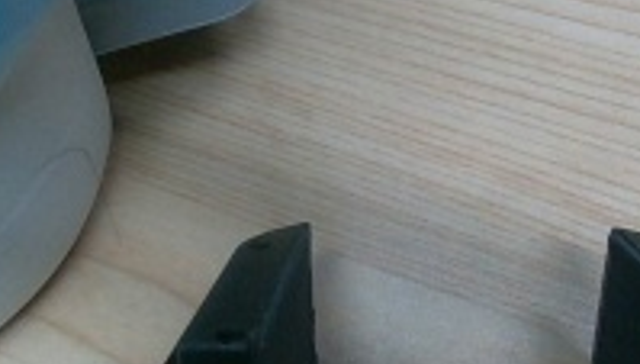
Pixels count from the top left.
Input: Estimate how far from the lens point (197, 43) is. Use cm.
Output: 15.5 centimetres.
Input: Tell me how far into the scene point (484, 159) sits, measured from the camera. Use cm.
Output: 13.2 centimetres.
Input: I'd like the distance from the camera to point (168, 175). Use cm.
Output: 13.5 centimetres.
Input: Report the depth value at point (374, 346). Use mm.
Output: 112 millimetres.
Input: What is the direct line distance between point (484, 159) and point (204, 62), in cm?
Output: 6.2 centimetres.
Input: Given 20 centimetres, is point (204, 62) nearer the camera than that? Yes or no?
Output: Yes.
